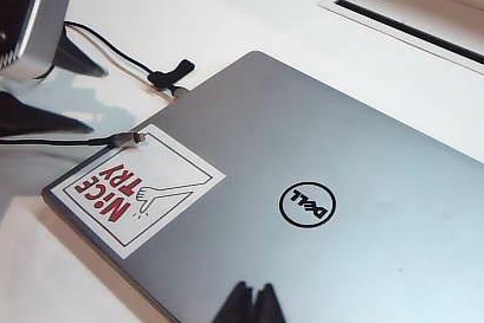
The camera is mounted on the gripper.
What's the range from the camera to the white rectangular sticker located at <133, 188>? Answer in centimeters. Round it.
40
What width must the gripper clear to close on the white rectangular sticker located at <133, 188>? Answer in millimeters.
91
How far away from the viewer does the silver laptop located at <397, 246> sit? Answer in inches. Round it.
14
